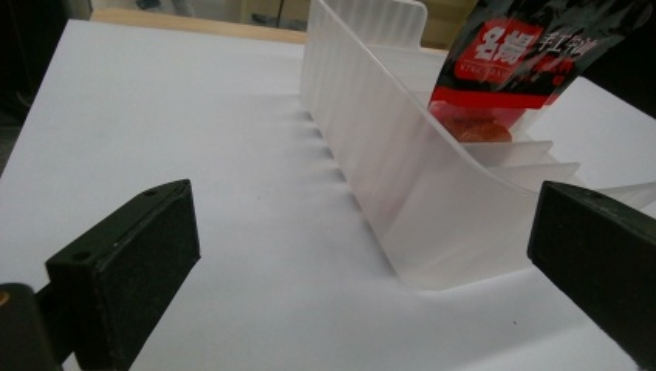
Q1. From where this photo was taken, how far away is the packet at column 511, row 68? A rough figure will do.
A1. Around 7 inches

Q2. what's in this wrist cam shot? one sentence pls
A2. A black and red snack-style packet stands in a translucent plastic divided bin on a white surface, with two black gripper fingers at the sides of the frame.

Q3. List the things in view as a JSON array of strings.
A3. ["translucent plastic bin with dividers", "black and red packet", "white work surface", "left black gripper finger", "right black gripper finger"]

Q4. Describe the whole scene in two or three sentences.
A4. The camera looks between two open black gripper fingers at a white surface. A frosted plastic bin with dividers sits toward the right, holding a black and red packet with Chinese lettering. A strip of light wood and some dark clutter show behind the white surface.

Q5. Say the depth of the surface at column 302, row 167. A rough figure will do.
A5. Around 9 inches

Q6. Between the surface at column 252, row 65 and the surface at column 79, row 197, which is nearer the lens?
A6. The surface at column 79, row 197

